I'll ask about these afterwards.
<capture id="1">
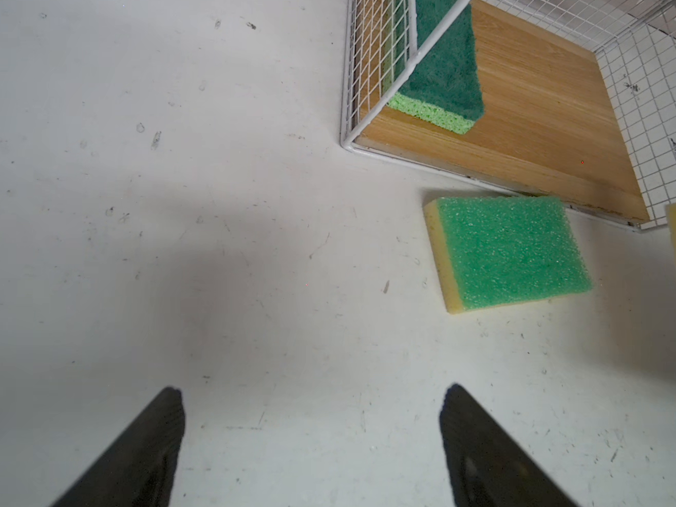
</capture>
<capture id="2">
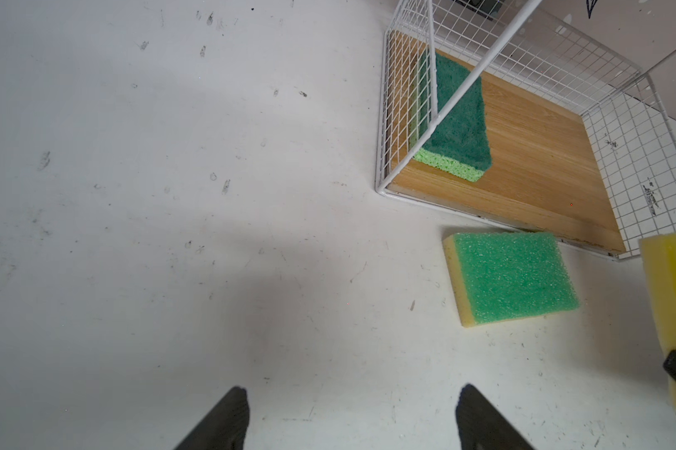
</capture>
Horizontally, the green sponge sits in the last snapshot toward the right.
